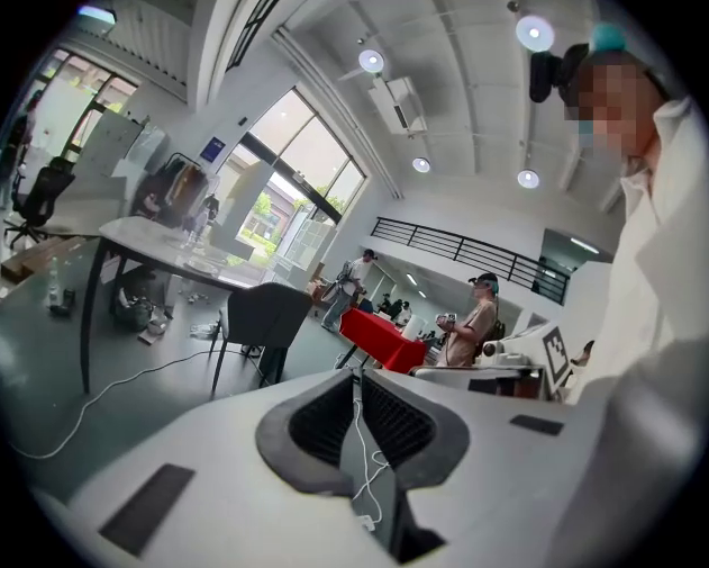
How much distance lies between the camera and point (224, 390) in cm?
82.7

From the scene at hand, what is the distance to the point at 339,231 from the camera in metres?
5.180

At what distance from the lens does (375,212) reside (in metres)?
6.005

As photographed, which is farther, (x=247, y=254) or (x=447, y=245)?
(x=447, y=245)

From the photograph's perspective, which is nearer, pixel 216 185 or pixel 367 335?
pixel 367 335

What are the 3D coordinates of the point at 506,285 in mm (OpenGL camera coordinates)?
(3794, -33, -3377)

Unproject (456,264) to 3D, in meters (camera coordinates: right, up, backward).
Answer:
(2.765, 0.516, -4.139)

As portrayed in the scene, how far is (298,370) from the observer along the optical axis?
1.536 meters

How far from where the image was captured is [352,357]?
2.522 meters

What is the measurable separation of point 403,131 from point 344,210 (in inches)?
120.03

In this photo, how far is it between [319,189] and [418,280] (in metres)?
4.904

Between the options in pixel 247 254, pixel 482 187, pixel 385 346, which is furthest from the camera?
pixel 482 187

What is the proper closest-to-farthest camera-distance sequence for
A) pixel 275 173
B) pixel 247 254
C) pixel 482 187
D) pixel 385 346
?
pixel 385 346
pixel 247 254
pixel 275 173
pixel 482 187

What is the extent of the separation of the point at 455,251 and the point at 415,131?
12.669 feet

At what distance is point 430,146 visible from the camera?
4.281m

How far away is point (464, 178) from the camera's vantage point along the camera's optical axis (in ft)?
15.479

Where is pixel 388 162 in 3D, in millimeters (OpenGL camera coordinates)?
(1188, 4315, -5162)

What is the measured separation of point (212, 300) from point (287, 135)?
4.157 m

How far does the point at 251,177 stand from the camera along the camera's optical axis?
1.922 meters

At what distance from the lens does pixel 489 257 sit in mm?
3803

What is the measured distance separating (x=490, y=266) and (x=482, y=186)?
291.1 centimetres

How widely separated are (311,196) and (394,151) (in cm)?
367.7

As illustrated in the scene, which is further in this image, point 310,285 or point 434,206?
point 434,206
